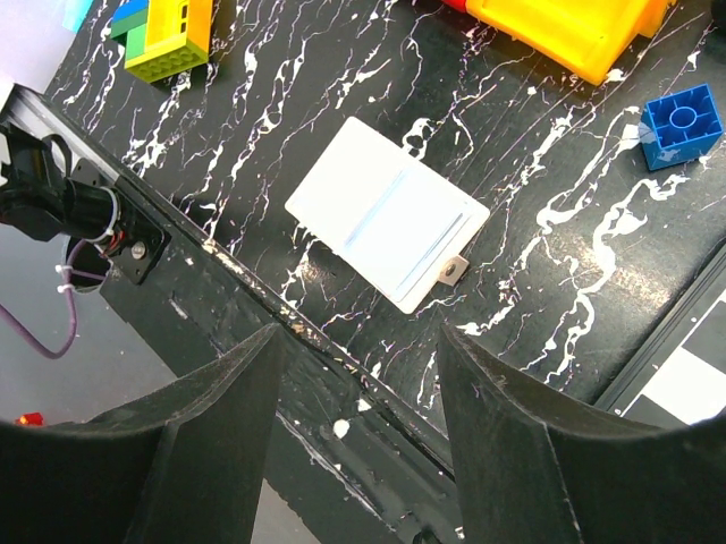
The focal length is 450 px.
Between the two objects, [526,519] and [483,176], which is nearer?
[526,519]

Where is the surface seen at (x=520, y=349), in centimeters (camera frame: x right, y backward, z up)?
(11.3, -32.1, -5.3)

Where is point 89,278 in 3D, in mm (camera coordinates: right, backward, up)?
(-333, -535, -2)

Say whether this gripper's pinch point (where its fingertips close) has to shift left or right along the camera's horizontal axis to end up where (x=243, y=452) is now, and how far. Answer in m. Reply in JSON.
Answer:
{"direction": "left", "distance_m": 0.026}

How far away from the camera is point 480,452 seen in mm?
97

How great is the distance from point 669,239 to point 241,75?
1.384 feet

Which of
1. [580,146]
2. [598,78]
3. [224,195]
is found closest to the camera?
[598,78]

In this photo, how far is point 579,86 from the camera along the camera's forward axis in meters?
0.33

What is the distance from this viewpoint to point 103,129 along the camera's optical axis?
55.6 cm

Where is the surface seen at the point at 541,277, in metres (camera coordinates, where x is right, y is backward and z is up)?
(0.129, -0.321, 0.000)

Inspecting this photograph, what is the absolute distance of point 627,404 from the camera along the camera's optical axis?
0.891 ft

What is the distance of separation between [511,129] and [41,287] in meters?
0.59

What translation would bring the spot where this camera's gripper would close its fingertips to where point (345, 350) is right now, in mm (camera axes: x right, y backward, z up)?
(-14, -230, -43)

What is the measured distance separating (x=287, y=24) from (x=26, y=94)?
457mm

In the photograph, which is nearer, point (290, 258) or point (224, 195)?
point (290, 258)

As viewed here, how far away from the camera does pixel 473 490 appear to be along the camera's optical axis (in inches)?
4.03

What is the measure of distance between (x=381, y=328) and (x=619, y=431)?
0.31 metres

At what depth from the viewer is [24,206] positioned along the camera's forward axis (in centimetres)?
40.5

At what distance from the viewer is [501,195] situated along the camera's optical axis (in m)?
0.34

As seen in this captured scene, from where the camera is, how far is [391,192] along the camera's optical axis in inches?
14.57

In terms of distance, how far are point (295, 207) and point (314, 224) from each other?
2.9 cm

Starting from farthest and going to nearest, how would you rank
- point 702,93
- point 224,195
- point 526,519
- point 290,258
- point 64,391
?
point 64,391 > point 224,195 > point 290,258 > point 702,93 > point 526,519

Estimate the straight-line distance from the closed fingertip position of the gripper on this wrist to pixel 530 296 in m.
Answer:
0.21

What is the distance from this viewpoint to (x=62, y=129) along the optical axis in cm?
59.4

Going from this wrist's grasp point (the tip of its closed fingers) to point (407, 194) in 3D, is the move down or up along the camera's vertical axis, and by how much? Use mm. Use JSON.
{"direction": "up", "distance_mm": 87}

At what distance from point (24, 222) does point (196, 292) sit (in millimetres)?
169

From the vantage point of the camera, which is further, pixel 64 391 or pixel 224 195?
pixel 64 391
